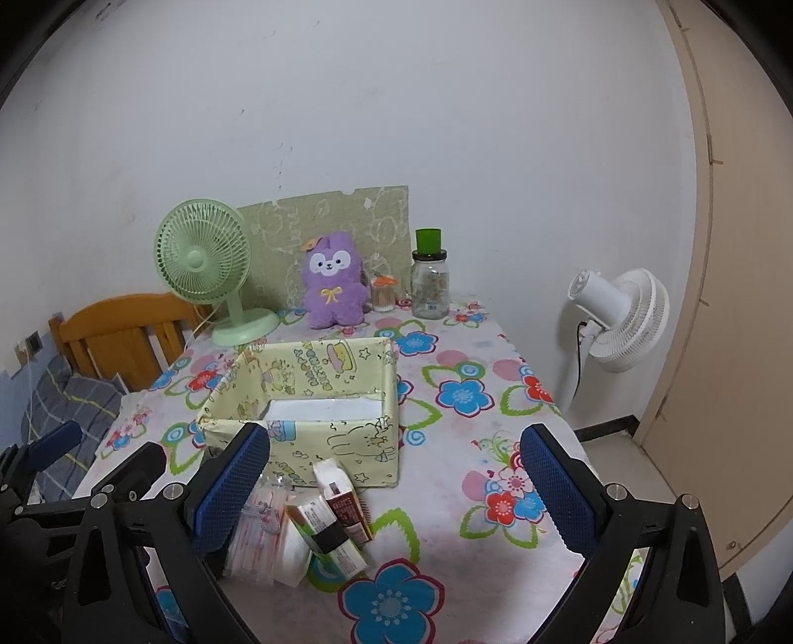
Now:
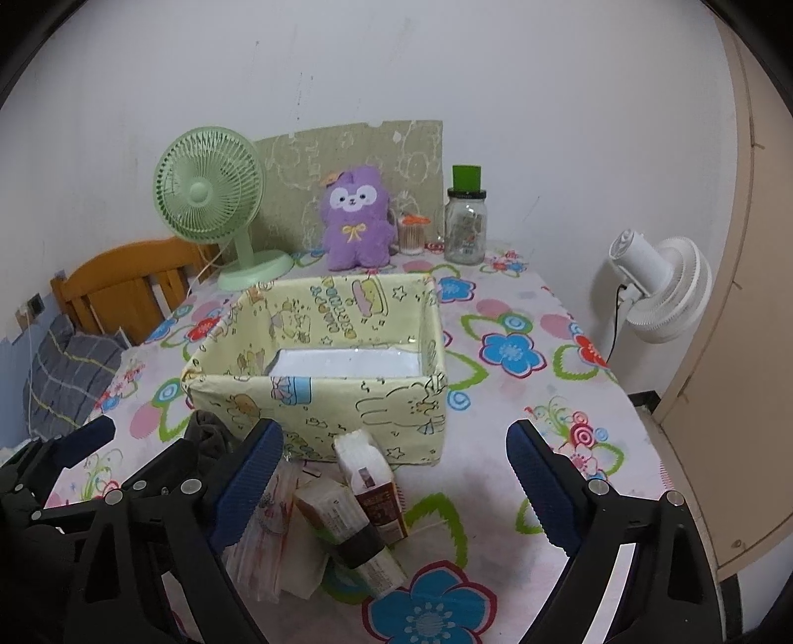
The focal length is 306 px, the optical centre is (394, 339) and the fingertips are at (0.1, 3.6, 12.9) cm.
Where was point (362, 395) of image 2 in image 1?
[331, 433]
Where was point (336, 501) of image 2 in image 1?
[313, 503]
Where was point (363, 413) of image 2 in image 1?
[333, 446]
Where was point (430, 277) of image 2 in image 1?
[392, 337]
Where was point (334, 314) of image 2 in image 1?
[314, 371]
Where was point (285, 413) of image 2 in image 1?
[277, 447]
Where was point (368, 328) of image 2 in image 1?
[341, 382]
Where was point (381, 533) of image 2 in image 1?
[349, 533]
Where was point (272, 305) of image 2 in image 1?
[263, 364]
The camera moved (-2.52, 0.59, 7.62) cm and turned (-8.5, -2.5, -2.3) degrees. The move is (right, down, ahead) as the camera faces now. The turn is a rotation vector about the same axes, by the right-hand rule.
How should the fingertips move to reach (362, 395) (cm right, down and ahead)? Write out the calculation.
In image 1: (331, 433)
Lens distortion: too large to triangulate
Estimated depth ~ 18.1 cm
Right of the camera = (x - centre x) * depth / focal length = (362 - 394) * 18.1 / 306 = -1.9 cm
Down from the camera = (y - centre y) * depth / focal length = (395 - 339) * 18.1 / 306 = 3.3 cm
Offset = (right, down, depth) - fingertips = (-1.9, 3.3, 18.1) - (0.1, 3.6, 12.9) = (-2.0, -0.3, 5.2) cm
Between the fingers? no
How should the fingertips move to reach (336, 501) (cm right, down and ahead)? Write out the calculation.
In image 1: (313, 503)
Lens distortion: too large to triangulate
Estimated depth ~ 13.4 cm
Right of the camera ~ -2.8 cm
Down from the camera ~ 8.0 cm
Offset = (right, down, depth) - fingertips = (-2.8, 8.0, 13.4) - (0.1, 3.6, 12.9) = (-2.9, 4.4, 0.5) cm
Between the fingers? no
